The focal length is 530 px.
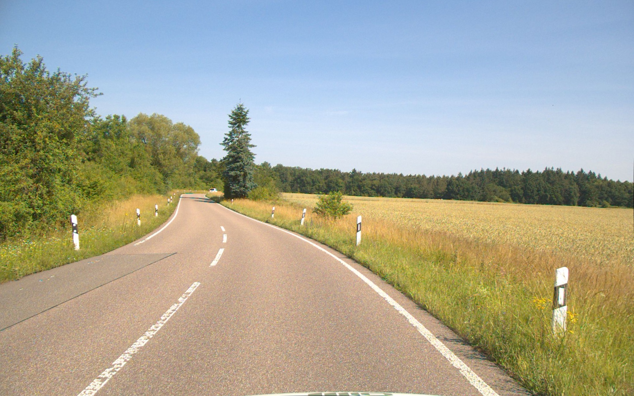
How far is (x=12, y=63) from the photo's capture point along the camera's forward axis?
752 inches

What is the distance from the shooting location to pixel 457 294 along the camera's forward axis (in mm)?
8039

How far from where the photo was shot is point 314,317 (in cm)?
689

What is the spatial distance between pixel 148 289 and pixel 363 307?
3.81 meters

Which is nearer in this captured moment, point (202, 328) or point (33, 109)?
point (202, 328)

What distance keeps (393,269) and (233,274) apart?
3150 mm

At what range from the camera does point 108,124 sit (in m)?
74.4

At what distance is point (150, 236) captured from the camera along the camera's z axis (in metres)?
20.5

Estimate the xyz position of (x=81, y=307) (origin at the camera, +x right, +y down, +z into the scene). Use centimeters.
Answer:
(-336, 150, 745)

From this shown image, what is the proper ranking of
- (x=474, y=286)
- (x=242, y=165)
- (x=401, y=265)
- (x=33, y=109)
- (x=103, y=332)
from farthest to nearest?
(x=242, y=165), (x=33, y=109), (x=401, y=265), (x=474, y=286), (x=103, y=332)

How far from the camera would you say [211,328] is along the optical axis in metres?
6.30

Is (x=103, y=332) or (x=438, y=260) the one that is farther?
(x=438, y=260)

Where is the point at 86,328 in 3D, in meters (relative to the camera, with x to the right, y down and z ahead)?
(-2.82, 1.53, 6.38)

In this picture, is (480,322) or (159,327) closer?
(480,322)

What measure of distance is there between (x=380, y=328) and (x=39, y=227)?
14.9 m

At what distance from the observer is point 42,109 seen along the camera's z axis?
18.7 m

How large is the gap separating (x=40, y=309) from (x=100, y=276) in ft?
9.79

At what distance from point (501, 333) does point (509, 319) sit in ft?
0.56

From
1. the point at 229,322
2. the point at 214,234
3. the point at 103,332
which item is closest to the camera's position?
the point at 103,332

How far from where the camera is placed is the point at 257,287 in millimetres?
9075

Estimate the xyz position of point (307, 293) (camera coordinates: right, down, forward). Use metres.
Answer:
(-0.23, 1.51, 8.60)

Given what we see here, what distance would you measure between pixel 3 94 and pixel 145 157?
57818mm

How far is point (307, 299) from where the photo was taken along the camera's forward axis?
26.0 feet
